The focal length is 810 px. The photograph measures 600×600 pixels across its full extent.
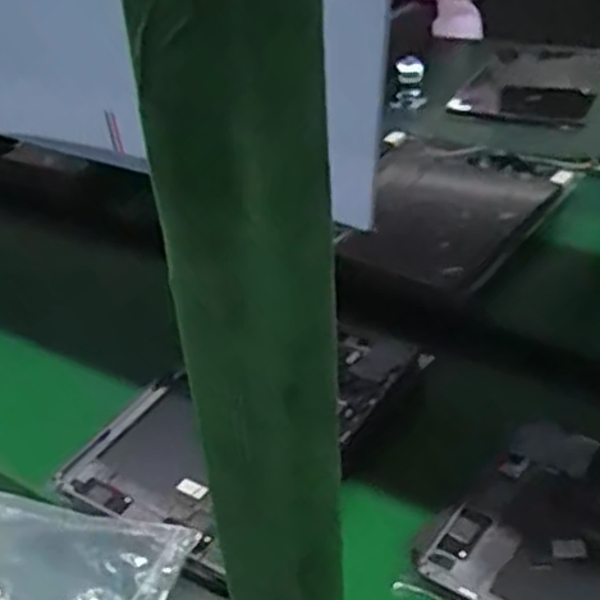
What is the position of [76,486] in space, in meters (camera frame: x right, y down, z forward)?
(-0.156, 0.130, 0.544)

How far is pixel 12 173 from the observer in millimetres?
1079

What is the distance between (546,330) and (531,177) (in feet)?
0.621

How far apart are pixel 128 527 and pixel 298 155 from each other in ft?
1.132

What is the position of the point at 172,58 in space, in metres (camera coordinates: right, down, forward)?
(-0.036, -0.066, 0.228)

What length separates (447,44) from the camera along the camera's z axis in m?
1.496

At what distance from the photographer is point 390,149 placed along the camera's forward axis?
3.092 ft

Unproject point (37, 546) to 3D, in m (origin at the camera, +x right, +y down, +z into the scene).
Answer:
(-0.172, 0.162, 0.506)

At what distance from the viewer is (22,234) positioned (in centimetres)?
122.0

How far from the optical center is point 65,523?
20.39 inches

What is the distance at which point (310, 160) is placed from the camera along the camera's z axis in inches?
9.83

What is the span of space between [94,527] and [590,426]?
13.64 inches

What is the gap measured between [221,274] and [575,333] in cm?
60.8

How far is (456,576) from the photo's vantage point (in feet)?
1.574

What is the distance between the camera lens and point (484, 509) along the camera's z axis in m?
0.520

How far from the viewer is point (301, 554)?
1.116 feet
